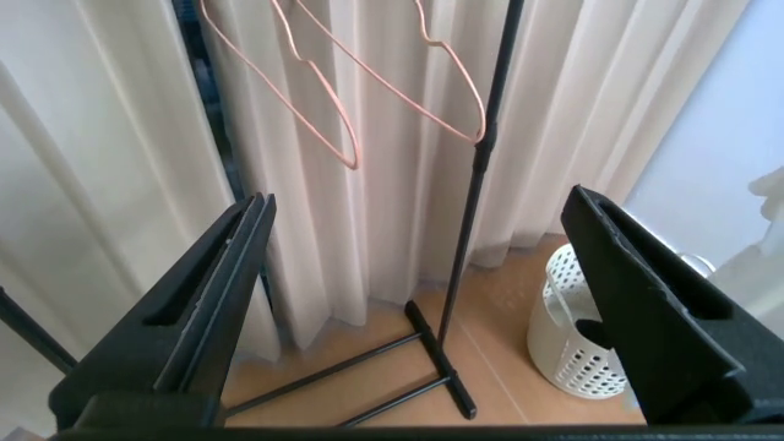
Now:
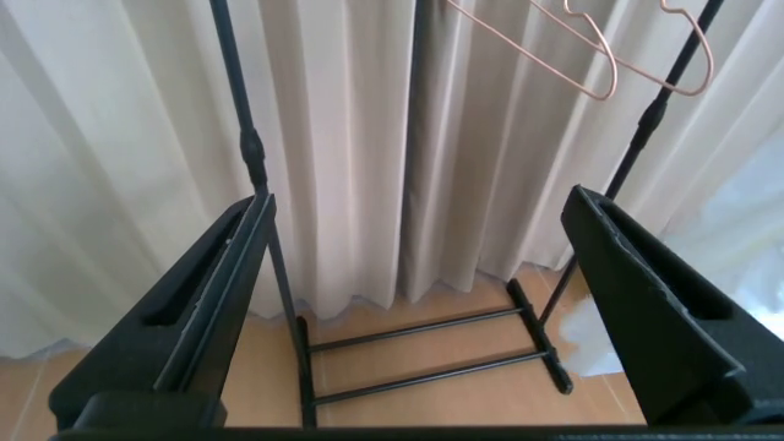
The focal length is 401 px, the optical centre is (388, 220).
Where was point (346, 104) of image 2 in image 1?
[144, 161]
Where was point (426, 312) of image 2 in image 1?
[321, 356]
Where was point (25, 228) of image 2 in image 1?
out of view
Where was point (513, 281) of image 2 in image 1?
[410, 303]
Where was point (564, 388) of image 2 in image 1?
[467, 414]
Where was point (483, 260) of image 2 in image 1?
[375, 287]
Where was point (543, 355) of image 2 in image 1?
[445, 381]
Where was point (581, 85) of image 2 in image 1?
[421, 104]
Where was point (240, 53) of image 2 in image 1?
out of view
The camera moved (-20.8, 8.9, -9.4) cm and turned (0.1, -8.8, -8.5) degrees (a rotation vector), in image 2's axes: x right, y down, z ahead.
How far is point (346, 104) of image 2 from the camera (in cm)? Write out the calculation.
Same point in image 1: (144, 161)
Lens distortion: small
Without the rotation = (144, 161) rotated by (-0.1, 8.8, 8.5) degrees = (232, 138)
Parallax in x = 232 - 346 = -114 px
Pixels from centre = 232 - 388 = -156 px
Depth = (focal length · move right - pixels from centre · move ahead) / parallax = (401 · (-20.8) - (-156) · (-9.4)) / (-114) = (-8340.8 - 1466.4) / (-114) = -9807.2 / (-114) = 86.0 cm
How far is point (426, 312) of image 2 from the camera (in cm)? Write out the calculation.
Same point in image 1: (321, 356)
Lens distortion: small
Without the rotation = (321, 356) rotated by (-0.1, 8.8, 8.5) degrees = (364, 348)
Parallax in x = 364 - 426 = -62 px
Pixels from centre = 364 - 388 = -24 px
Depth = (focal length · move right - pixels from centre · move ahead) / parallax = (401 · (-20.8) - (-24) · (-9.4)) / (-62) = (-8340.8 - 225.6) / (-62) = -8566.4 / (-62) = 138.2 cm
